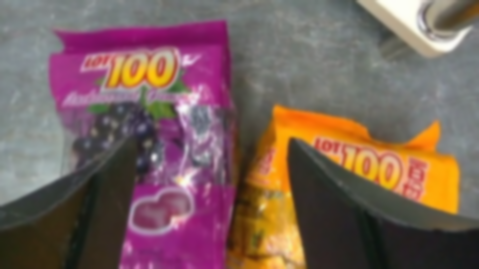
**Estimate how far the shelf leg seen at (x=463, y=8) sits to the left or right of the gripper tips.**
right 14.8 cm

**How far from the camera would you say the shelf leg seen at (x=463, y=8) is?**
21.0 cm

